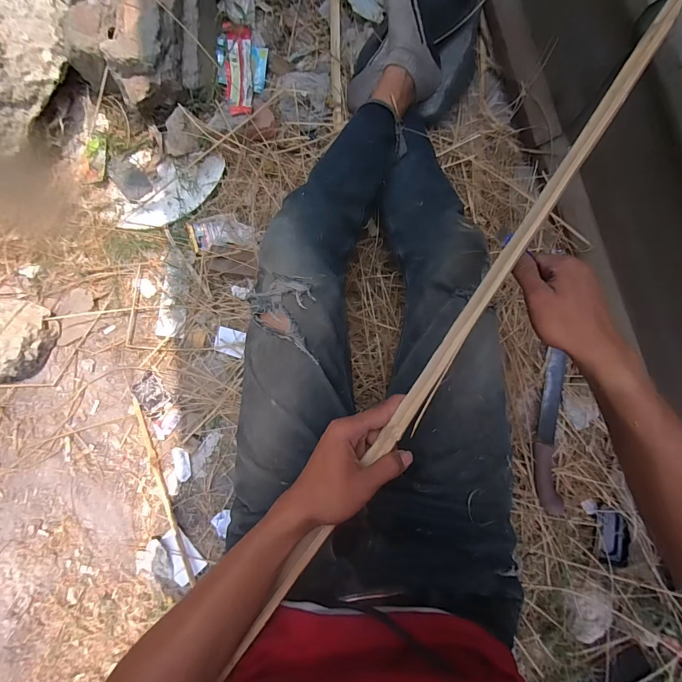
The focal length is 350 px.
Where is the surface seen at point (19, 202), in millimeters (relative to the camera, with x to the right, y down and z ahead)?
(-705, -303, 777)

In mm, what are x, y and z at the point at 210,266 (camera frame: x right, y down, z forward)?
(-276, -157, 747)

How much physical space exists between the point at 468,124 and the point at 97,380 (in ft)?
3.174

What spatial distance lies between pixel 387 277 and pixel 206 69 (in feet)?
1.835

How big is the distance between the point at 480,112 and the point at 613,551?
903mm

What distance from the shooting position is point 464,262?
49.7cm

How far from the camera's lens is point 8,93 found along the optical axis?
0.653 metres

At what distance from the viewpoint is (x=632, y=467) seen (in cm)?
32.6

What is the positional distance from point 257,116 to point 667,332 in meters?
0.845

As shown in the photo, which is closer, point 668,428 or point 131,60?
point 668,428

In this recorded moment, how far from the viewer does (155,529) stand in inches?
29.28

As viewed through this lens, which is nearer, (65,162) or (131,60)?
(131,60)

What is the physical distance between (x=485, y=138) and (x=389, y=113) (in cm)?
26.7

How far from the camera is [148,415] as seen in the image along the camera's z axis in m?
0.767

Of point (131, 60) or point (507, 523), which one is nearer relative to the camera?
point (507, 523)

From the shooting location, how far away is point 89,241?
2.561ft

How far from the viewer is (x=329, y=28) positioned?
771 mm

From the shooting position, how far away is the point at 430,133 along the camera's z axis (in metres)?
0.750

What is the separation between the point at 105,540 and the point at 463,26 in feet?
4.163

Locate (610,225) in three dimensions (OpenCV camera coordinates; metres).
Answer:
(0.468, -0.201, 0.614)

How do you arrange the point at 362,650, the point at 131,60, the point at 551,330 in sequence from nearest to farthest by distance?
the point at 362,650 → the point at 551,330 → the point at 131,60

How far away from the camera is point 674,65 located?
0.434m

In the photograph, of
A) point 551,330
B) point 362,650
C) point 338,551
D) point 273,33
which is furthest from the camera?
point 273,33
